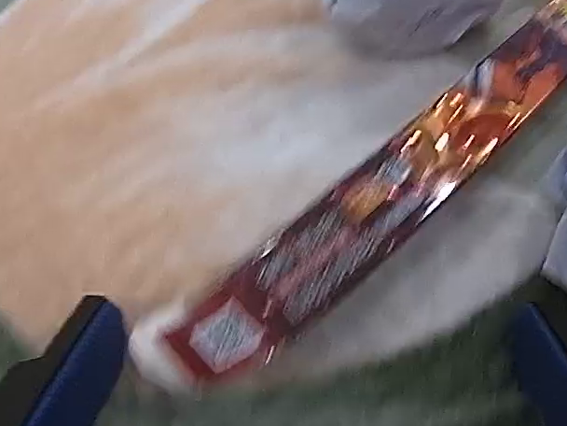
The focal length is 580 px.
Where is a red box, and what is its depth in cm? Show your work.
Location: (396, 179)
Edges: (380, 149), (433, 210)
Size in the image = sqrt((433 - 380)**2 + (210 - 149)**2) = 81 px
Real size ~ 1.7 cm
Distance = focal length * real size / size in the image = 580 * 1.7 / 81 = 12.2 cm
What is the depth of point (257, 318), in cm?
10.1
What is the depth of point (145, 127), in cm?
14.4
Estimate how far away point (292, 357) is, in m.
0.113
